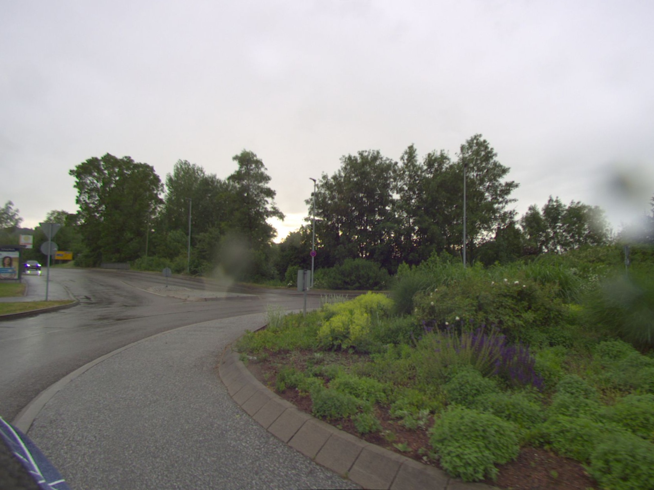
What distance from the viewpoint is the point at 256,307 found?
708 inches

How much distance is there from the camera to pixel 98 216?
7734cm

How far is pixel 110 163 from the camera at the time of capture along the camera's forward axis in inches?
2760

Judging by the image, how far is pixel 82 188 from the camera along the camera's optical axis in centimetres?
6990

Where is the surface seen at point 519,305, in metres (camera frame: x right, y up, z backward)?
(2.95, -0.90, -6.10)

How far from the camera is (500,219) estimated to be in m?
29.2

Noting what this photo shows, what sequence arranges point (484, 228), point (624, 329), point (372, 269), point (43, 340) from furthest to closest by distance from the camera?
point (484, 228) > point (372, 269) > point (43, 340) > point (624, 329)

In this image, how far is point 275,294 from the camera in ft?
100

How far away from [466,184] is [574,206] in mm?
17186

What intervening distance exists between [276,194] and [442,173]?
1534 centimetres

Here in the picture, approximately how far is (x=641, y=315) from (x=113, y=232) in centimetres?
7421

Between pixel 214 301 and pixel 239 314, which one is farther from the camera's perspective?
pixel 214 301

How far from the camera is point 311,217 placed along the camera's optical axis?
3596 centimetres

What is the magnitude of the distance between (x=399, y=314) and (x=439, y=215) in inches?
952

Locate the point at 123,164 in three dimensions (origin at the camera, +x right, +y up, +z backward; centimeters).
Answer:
(-3404, 1318, -7014)

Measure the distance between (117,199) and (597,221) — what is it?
6874 centimetres

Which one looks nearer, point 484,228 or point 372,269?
point 372,269

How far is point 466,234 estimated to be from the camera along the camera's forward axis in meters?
28.9

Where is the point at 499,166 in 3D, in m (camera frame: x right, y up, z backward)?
(13.86, 6.11, -32.08)

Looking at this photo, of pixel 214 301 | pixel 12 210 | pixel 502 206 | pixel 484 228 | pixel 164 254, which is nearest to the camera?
pixel 214 301

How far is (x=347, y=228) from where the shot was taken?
105 ft

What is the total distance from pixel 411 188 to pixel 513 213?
8.07 metres

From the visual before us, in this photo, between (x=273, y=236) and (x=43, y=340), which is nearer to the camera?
(x=43, y=340)
